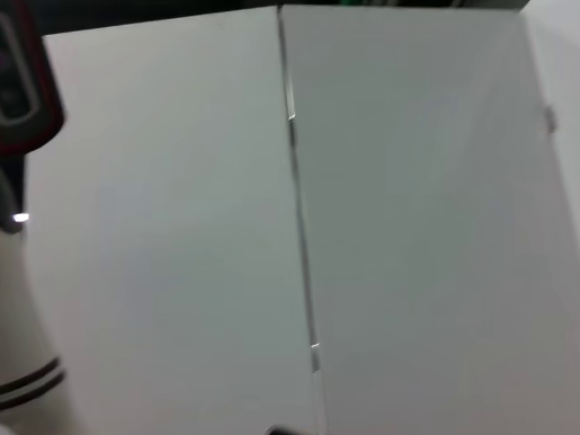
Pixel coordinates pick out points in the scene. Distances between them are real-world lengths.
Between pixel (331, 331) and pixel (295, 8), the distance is 20.2 inches.
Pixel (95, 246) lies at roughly 37.7 inches from the camera.
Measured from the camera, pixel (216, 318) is 35.8 inches away.
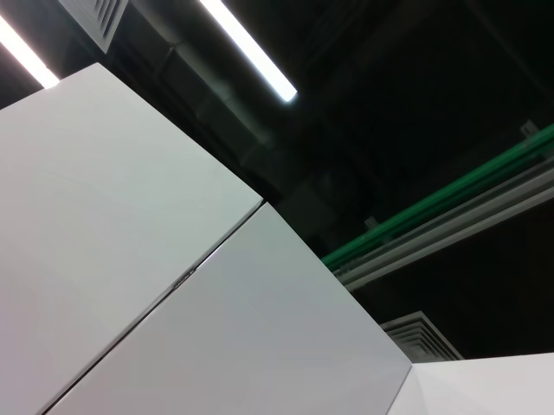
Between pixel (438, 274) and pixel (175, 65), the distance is 81.4 inches.
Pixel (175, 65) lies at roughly 132.8 inches from the camera.
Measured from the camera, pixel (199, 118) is 139.4 inches away.
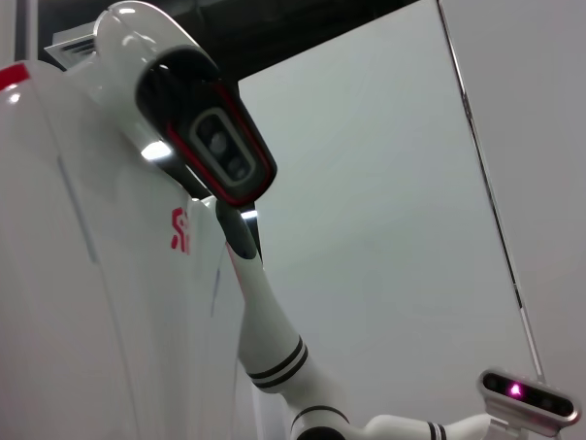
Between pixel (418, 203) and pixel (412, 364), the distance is 9.9 inches.
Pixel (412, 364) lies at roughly 34.2 inches from the camera.
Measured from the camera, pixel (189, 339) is 13.5 inches away.
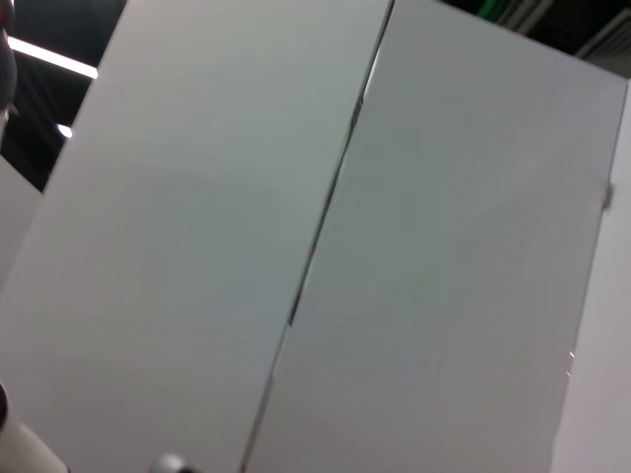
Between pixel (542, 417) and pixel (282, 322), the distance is 14.7 inches.
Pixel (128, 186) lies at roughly 33.6 inches from the camera.
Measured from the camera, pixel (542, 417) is 32.0 inches away.
